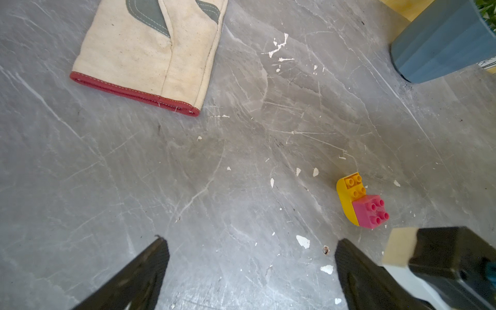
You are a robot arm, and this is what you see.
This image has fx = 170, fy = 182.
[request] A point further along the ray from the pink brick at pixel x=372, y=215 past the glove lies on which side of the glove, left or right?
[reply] Left
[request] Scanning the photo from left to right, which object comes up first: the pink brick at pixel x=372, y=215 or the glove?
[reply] The glove
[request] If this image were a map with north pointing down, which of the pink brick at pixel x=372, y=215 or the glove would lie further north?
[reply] The pink brick
